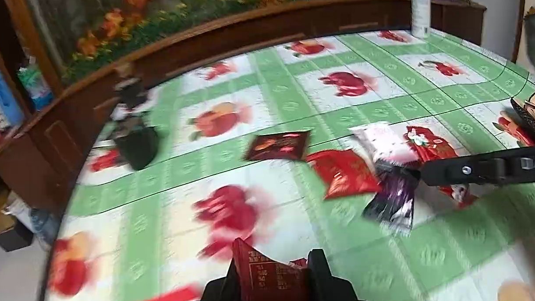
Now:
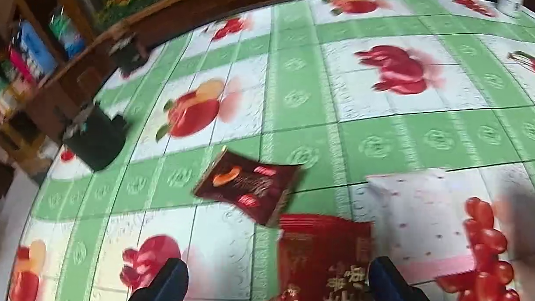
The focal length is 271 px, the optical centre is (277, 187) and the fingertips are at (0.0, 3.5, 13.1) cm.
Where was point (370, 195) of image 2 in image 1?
[351, 140]
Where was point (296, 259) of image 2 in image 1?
[331, 167]
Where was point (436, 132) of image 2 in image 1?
[378, 110]
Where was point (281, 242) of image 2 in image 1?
[316, 164]
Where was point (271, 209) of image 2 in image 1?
[302, 151]
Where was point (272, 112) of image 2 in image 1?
[278, 114]
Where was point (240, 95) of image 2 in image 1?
[250, 108]
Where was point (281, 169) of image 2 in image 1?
[300, 134]
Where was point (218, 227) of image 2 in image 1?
[267, 172]
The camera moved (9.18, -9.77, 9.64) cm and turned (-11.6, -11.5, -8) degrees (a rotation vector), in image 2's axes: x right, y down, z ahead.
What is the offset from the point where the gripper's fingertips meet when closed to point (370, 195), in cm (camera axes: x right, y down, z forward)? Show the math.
In image 1: (351, 140)
Lens distortion: small
With the camera's turn undone = (351, 140) rotated by (11.6, 11.5, 8) degrees = (431, 91)
Shift in y = 91 − 195 = -104 px
Pixels from centre = 91 − 187 = -96 px
Depth = (focal length × move down − pixels from centre × move ahead) / shift = (271 × (-9.77) − (-96) × 9.64) / (-104) = (-2647.67 − (-925.44)) / (-104) = -1722.23 / (-104) = 16.6 cm
Right of the camera ≈ 5.9 cm
Down from the camera ≈ 0.5 cm
Offset = (right, down, depth) − fingertips = (5.9, 0.5, 16.6) − (0.0, 3.5, 13.1) = (5.9, -3.0, 3.5) cm
Would closing now pinch that exact spot? no
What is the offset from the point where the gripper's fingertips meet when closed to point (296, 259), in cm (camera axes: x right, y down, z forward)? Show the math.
In image 1: (331, 167)
Lens distortion: small
With the camera's turn undone = (331, 167) rotated by (11.6, 11.5, 8) degrees = (400, 120)
Shift in y = 120 − 259 = -139 px
Pixels from centre = 120 − 187 = -67 px
Depth = (focal length × move down − pixels from centre × move ahead) / shift = (271 × (-9.77) − (-67) × 9.64) / (-139) = (-2647.67 − (-645.88)) / (-139) = -2001.79 / (-139) = 14.4 cm
Right of the camera = (x − centre x) × depth / focal length = (296 − 277) × 14.4 / 271 = 1.0 cm
Down from the camera = (y − centre y) × depth / focal length = (259 − 187) × 14.4 / 271 = 3.8 cm
Offset = (right, down, depth) − fingertips = (1.0, 3.8, 14.4) − (0.0, 3.5, 13.1) = (1.0, 0.3, 1.3) cm
Would closing now pinch that exact spot? maybe
